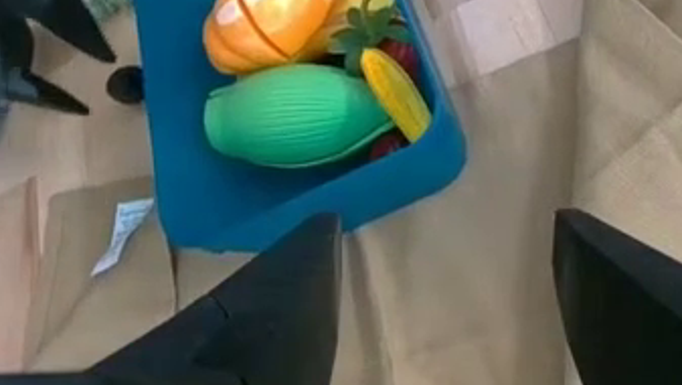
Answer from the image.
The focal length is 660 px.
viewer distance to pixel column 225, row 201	12.3 in
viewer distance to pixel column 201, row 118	12.8 in
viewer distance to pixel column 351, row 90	11.3 in
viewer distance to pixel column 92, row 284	14.8 in
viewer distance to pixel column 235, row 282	3.2 in
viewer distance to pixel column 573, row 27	11.4 in
